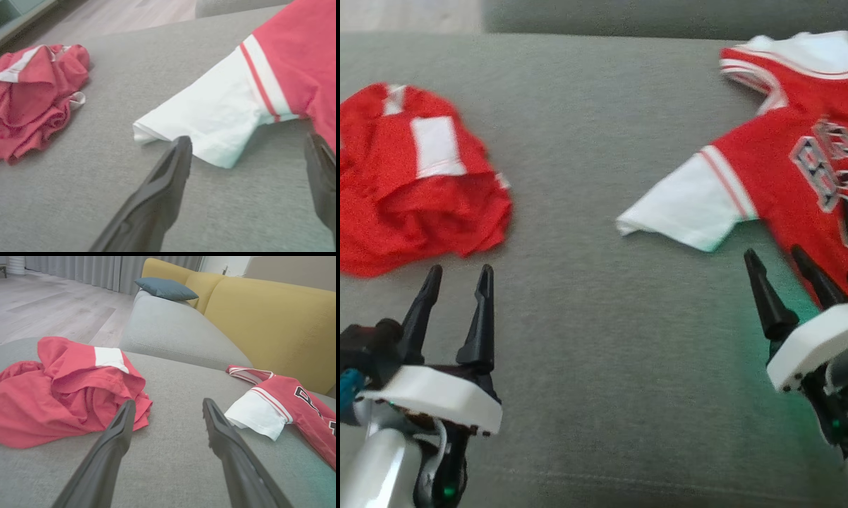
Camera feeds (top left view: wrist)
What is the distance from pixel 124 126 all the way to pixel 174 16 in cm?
137.8

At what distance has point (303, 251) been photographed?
12.6 cm

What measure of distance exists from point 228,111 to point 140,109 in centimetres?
11.9

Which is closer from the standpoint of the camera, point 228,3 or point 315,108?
point 315,108

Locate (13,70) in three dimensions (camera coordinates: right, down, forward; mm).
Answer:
(-153, -57, 331)

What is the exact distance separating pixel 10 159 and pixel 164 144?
0.175 metres

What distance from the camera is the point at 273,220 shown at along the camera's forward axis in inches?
5.65

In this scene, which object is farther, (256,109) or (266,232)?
(256,109)

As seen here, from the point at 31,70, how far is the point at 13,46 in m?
2.355

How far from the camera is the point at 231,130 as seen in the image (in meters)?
0.175

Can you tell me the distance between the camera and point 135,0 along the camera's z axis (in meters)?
2.013

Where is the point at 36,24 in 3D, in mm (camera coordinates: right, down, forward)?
(-1070, -850, 2667)

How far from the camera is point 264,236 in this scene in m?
0.142

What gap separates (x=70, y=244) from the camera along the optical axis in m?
0.214

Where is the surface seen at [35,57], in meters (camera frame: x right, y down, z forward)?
(-0.141, -0.075, 0.350)

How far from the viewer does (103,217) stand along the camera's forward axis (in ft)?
0.697

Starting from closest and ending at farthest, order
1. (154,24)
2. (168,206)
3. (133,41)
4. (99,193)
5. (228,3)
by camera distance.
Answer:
(168,206) < (99,193) < (133,41) < (228,3) < (154,24)

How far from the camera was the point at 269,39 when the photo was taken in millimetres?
181

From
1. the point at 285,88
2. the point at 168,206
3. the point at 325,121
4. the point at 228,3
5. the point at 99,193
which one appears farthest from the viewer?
the point at 228,3

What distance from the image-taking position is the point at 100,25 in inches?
75.46

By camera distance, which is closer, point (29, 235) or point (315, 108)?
point (315, 108)

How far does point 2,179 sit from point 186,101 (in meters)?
0.212

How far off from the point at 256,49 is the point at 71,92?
24.4 centimetres
